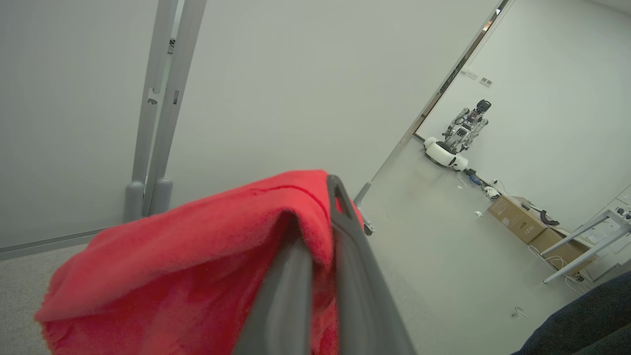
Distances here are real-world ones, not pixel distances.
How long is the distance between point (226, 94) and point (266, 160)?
297 millimetres

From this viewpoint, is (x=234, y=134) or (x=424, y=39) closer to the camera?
(x=234, y=134)

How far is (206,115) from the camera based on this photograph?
619 millimetres

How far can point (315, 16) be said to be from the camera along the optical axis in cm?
62.1

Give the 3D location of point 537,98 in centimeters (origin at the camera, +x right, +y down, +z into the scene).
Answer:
(301.8, -97.1, 313.6)

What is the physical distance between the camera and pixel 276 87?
68.9 centimetres

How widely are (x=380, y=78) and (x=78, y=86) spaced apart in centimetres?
89.2

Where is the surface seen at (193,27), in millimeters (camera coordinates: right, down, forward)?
(-247, -292, 480)

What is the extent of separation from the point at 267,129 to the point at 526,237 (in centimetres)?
346.9

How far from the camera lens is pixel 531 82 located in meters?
3.159

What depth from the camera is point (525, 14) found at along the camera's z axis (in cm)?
311.2

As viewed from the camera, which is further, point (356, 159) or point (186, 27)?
point (356, 159)

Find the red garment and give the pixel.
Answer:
[187, 256]

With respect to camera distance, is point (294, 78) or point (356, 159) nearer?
point (294, 78)

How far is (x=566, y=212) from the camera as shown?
10.034 ft

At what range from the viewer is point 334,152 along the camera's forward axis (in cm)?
108.2

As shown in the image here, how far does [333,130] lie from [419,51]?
488mm

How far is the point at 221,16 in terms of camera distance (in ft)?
1.627
